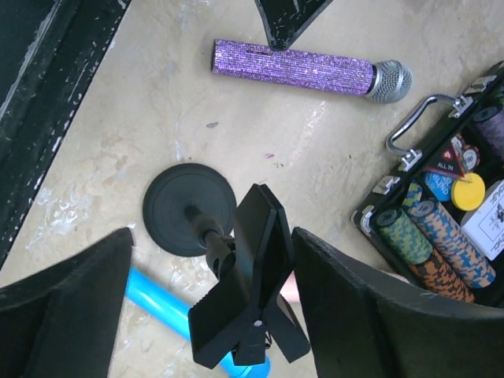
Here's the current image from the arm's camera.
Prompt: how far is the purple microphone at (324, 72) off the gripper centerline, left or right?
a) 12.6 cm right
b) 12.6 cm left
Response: a

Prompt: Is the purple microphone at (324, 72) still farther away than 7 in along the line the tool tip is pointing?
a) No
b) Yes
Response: b

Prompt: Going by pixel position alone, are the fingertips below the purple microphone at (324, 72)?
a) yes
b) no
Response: a

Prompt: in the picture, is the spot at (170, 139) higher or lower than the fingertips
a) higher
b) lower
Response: a

